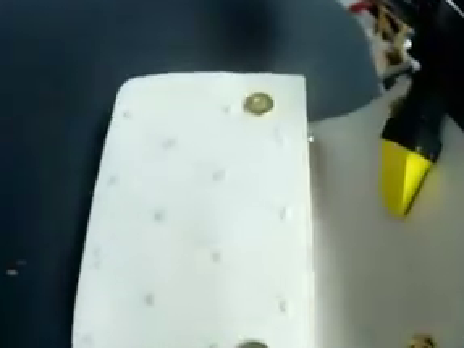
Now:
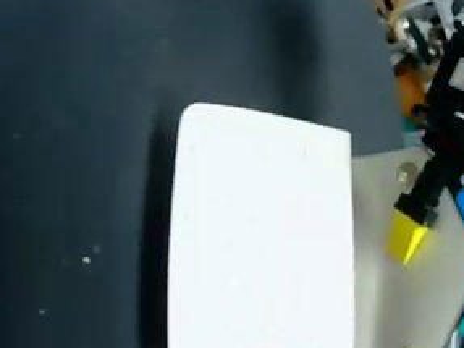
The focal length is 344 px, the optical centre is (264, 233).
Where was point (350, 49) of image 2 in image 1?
[326, 63]
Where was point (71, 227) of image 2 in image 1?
[2, 239]
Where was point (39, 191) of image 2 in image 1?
out of view
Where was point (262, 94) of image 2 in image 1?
hidden
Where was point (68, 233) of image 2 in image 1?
out of view
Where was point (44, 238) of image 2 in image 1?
out of view
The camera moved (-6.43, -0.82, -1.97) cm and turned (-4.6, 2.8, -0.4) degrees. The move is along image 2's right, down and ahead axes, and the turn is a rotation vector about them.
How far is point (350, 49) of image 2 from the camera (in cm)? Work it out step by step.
In image 1: (326, 63)
Lens distortion: too large to triangulate
Estimated depth ≈ 50.8 cm
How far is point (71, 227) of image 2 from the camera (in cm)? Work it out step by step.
In image 1: (2, 239)
Lens distortion: too large to triangulate
Estimated depth ≈ 19.5 cm
